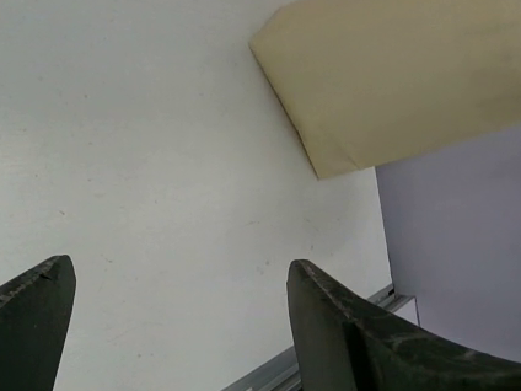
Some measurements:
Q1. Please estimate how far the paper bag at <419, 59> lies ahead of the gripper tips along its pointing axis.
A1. 322 mm.

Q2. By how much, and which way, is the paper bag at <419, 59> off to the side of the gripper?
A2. 215 mm to the right.

